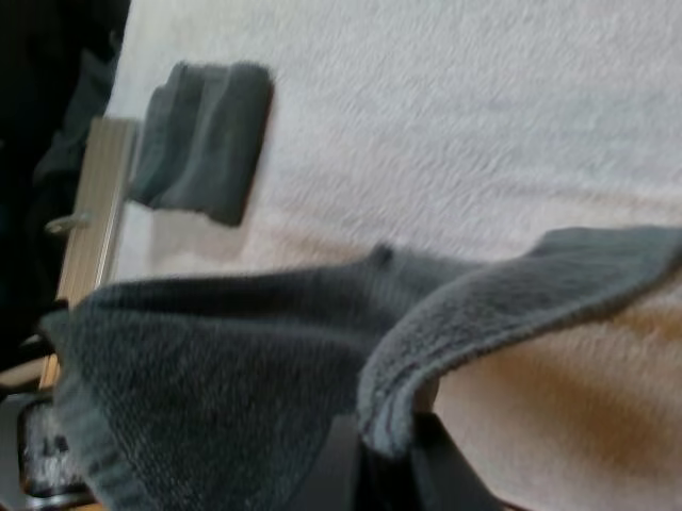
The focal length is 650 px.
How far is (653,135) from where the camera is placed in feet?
1.002

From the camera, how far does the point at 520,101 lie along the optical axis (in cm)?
34.8

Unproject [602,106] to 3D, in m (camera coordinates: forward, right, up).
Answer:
(0.321, 0.125, 0.078)

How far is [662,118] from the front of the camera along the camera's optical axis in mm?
304

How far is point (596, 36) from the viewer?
0.326m

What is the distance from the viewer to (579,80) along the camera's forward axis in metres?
0.330

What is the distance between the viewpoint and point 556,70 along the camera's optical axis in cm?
33.7

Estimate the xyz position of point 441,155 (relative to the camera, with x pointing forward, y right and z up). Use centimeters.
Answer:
(37.5, 5.4, 6.3)

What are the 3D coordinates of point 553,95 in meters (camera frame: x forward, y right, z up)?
(0.337, 0.106, 0.088)

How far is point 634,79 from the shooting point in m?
0.314

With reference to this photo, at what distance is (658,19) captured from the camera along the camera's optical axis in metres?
0.309

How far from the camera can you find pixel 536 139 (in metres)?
0.340

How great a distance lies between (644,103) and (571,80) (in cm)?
3.9
